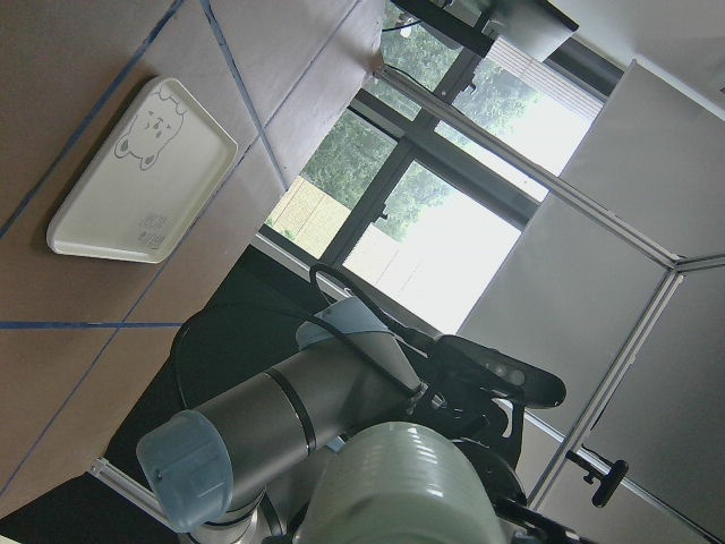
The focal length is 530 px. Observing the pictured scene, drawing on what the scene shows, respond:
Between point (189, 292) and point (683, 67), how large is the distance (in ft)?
8.152

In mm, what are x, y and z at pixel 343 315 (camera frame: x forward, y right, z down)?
(427, -16, 33)

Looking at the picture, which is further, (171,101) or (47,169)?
(171,101)

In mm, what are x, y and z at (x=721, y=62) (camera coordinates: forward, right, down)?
(2272, 1555, -922)

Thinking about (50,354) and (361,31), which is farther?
(361,31)

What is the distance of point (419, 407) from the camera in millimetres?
394

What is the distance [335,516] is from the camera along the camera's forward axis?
12.8cm

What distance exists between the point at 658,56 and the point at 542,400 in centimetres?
268.0

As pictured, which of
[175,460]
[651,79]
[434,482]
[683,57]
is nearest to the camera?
[434,482]

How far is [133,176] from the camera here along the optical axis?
2.018 feet

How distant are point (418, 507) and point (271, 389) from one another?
0.258 meters

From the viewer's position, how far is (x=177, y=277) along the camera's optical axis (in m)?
0.968

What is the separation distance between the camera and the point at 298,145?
3.805 ft

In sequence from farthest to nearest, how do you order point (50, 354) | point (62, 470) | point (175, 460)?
point (62, 470), point (50, 354), point (175, 460)

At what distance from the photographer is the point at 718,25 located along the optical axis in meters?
2.115

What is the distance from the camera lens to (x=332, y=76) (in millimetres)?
1079

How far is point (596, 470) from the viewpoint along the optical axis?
124.9 centimetres

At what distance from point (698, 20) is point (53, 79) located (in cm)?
253.5

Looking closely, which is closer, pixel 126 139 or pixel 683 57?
pixel 126 139

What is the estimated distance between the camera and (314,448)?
0.375 m

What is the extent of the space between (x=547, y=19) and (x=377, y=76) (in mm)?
522

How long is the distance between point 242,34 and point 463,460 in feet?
2.058

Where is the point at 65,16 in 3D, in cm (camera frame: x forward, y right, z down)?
(39.5, -22.5, -19.5)
